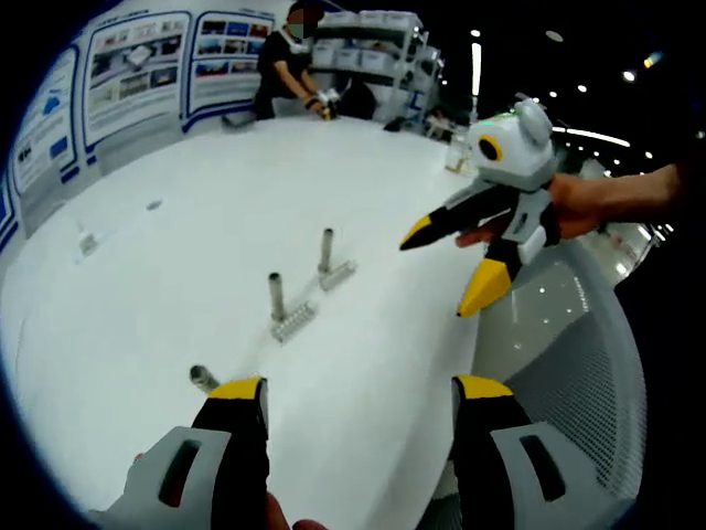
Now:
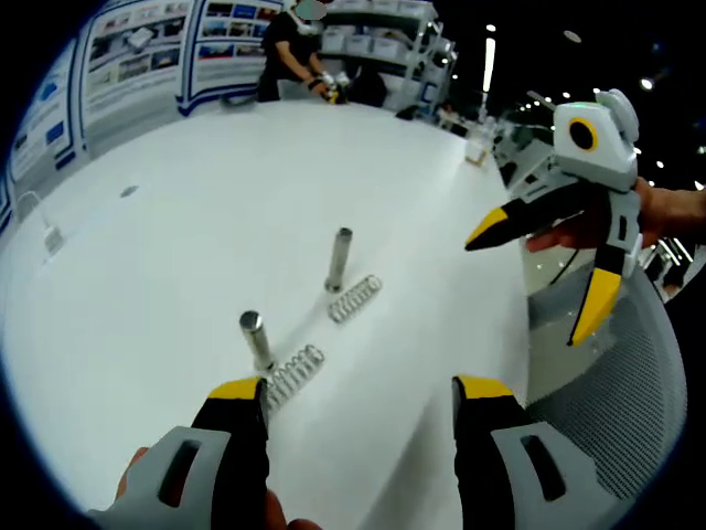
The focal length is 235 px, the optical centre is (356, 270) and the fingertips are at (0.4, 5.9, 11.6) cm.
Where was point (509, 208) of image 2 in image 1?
[434, 214]
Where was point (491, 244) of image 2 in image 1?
[421, 244]
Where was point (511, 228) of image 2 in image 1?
[435, 231]
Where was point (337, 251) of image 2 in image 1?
[324, 243]
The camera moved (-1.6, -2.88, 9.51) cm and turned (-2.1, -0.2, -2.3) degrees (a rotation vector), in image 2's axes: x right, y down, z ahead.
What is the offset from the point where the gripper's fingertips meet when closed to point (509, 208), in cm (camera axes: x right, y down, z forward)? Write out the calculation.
Same point in image 1: (434, 214)
Lens distortion: too large to triangulate
Estimated depth ≈ 16.5 cm
Right of the camera ≈ 13.1 cm
Down from the camera ≈ -5.3 cm
From the fingertips = (right, down, depth) - fingertips = (13.1, -5.3, 16.5) - (0.4, 5.9, 11.6) = (12.7, -11.2, 4.9) cm
If I closed now, would that point be between the fingertips? no
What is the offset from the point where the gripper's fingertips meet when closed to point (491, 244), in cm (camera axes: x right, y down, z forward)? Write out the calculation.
Same point in image 1: (421, 244)
Lens distortion: too large to triangulate
Estimated depth ≈ 17.6 cm
Right of the camera ≈ 11.5 cm
Down from the camera ≈ -2.2 cm
From the fingertips = (right, down, depth) - fingertips = (11.5, -2.2, 17.6) - (0.4, 5.9, 11.6) = (11.1, -8.1, 6.0) cm
If I closed now, would that point be between the fingertips? no
